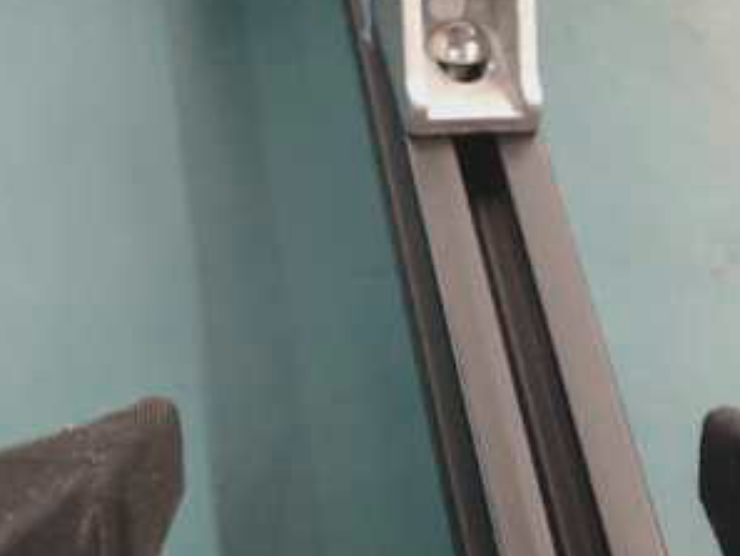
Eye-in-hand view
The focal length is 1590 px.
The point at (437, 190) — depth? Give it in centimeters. The camera is 20.9 centimeters from the point at (437, 190).
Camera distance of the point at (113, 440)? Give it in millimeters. About 145 millimeters from the camera.
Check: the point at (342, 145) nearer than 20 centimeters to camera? No.
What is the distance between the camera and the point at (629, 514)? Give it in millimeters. The camera is 175 millimeters from the point at (629, 514).
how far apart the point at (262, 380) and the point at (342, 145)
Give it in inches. Looks like 2.1 inches.
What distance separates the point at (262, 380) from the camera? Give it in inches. 9.0 inches from the camera.
